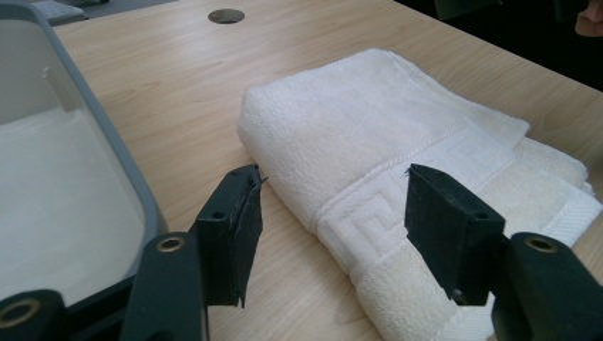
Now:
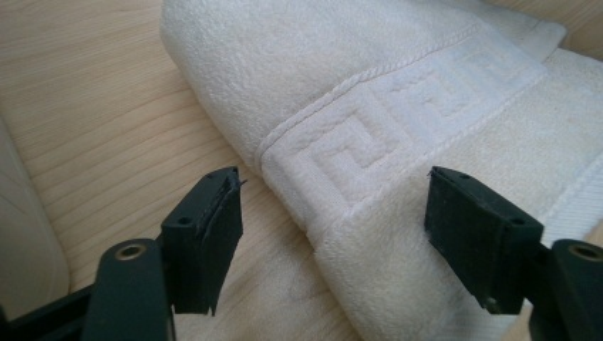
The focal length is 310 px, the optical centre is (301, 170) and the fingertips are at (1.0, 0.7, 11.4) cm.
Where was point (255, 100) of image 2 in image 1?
[313, 183]
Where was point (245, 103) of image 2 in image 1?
[306, 184]
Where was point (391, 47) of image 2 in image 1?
[403, 143]
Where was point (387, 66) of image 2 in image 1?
[400, 157]
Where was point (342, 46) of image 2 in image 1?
[369, 145]
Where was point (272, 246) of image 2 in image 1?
[321, 284]
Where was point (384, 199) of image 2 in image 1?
[402, 251]
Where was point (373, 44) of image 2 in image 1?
[390, 142]
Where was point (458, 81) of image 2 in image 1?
[451, 167]
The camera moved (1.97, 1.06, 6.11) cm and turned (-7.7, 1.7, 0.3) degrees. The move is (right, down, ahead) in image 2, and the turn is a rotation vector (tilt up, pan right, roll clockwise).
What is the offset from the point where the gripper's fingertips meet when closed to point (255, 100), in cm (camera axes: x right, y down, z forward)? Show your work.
Same point in image 1: (313, 183)
Lens distortion: small
Without the rotation = (313, 183) rotated by (7.7, -1.7, -0.3) degrees = (304, 141)
Shift in x = 304 − 255 = 49 px
Pixels from centre = 304 − 301 = 3 px
Depth = (focal length × move right − pixels from centre × move ahead) ÷ shift = (310 × 1.97 − 3 × 6.11) ÷ 49 = (610.7 − 18.33) ÷ 49 = 592.37 ÷ 49 = 12.1 cm
Right of the camera = (x − centre x) × depth ÷ focal length = (255 − 301) × 12.1 ÷ 310 = -1.8 cm
Down from the camera = (y − centre y) × depth ÷ focal length = (100 − 170) × 12.1 ÷ 310 = -2.7 cm
Offset = (right, down, depth) − fingertips = (-1.8, -2.7, 12.1) − (1.0, 0.7, 11.4) = (-2.8, -3.4, 0.7) cm
Between the fingers? no
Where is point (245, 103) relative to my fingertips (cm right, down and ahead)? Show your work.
Same point in image 1: (306, 184)
Lens distortion: small
Without the rotation = (306, 184) rotated by (7.7, -1.7, -0.3) degrees = (297, 142)
Shift in x = 297 − 245 = 52 px
Pixels from centre = 297 − 301 = -4 px
Depth = (focal length × move right − pixels from centre × move ahead) ÷ shift = (310 × 1.97 − (-4) × 6.11) ÷ 52 = (610.7 − (-24.44)) ÷ 52 = 635.14 ÷ 52 = 12.2 cm
Right of the camera = (x − centre x) × depth ÷ focal length = (245 − 301) × 12.2 ÷ 310 = -2.2 cm
Down from the camera = (y − centre y) × depth ÷ focal length = (103 − 170) × 12.2 ÷ 310 = -2.6 cm
Offset = (right, down, depth) − fingertips = (-2.2, -2.6, 12.2) − (1.0, 0.7, 11.4) = (-3.2, -3.3, 0.8) cm
Between the fingers? no
